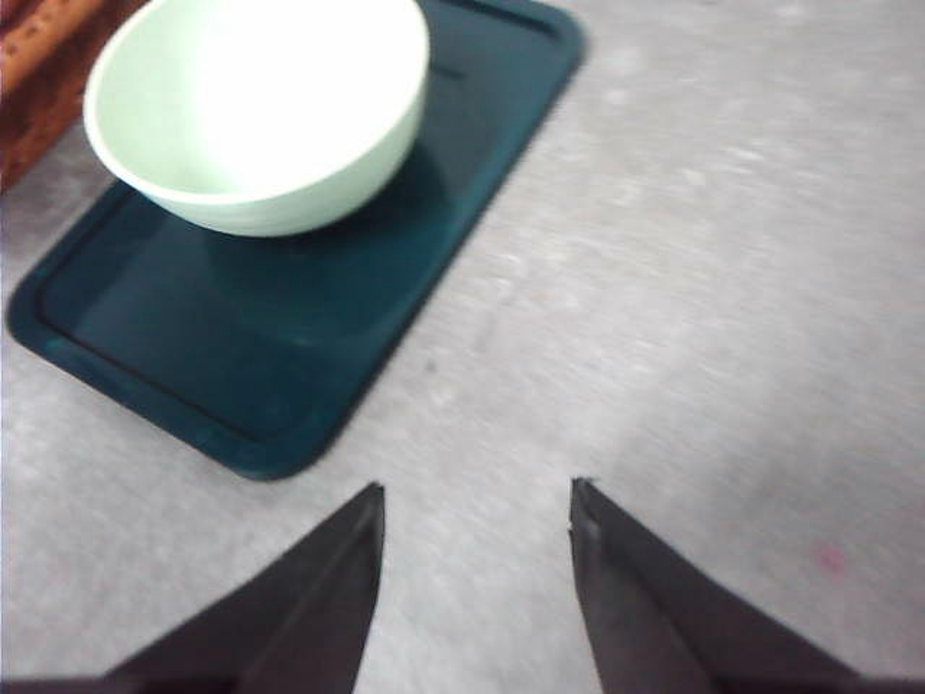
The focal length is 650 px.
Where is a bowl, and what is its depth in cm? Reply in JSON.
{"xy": [262, 116], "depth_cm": 30.1}
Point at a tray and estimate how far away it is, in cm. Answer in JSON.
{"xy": [246, 346], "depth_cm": 27.0}
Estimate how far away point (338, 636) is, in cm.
9.3
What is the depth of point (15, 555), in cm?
24.4
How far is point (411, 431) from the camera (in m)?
0.25
